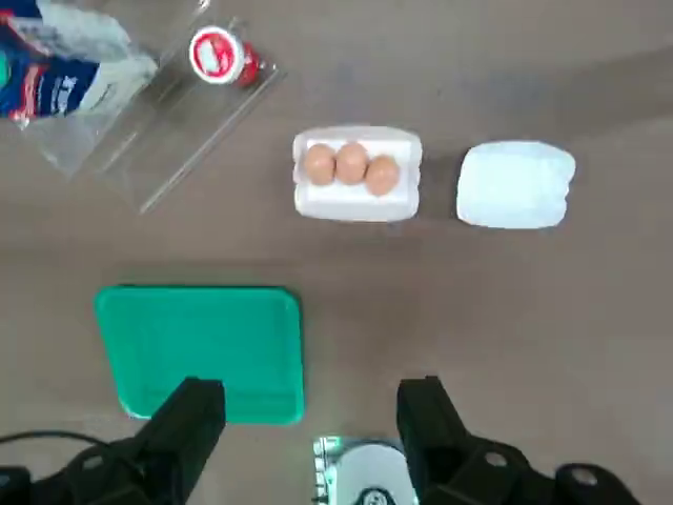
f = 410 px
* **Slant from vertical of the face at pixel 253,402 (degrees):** 66
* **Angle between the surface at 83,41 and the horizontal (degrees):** 83
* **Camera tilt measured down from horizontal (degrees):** 69
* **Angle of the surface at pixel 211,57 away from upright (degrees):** 84
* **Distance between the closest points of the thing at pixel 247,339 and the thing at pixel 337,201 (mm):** 128
